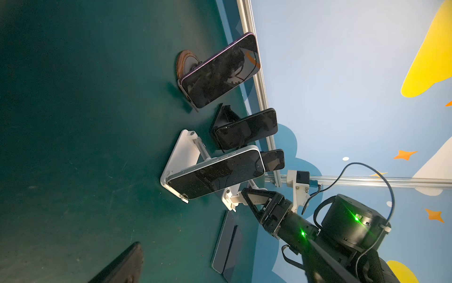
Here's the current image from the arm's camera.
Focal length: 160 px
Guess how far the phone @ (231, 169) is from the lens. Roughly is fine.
Looks like 9 inches.
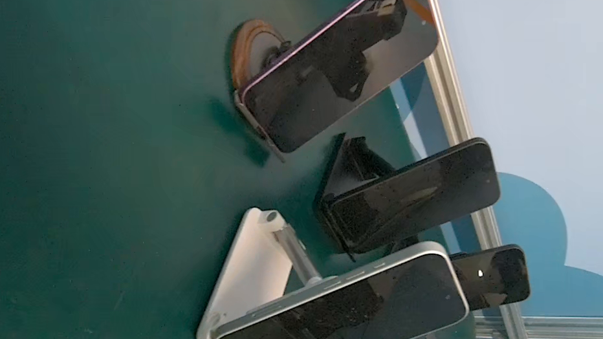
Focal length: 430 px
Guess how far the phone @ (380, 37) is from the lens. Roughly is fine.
Looks like 12 inches.
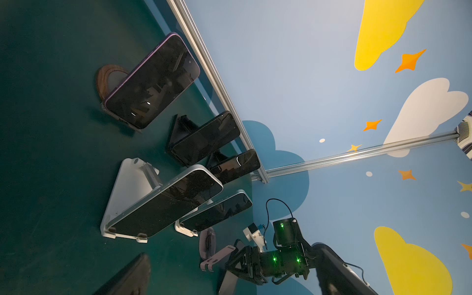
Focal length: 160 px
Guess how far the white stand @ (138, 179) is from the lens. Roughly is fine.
Looks like 10 inches.
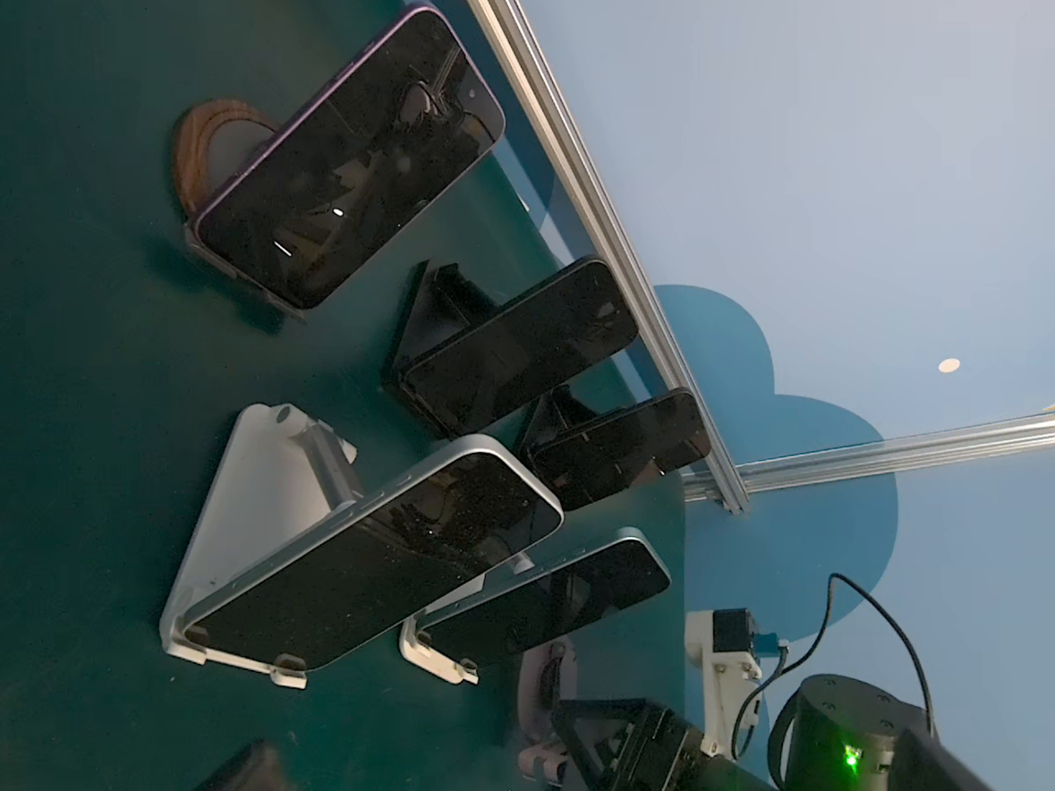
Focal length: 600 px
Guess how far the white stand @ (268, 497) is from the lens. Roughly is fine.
Looks like 11 inches.
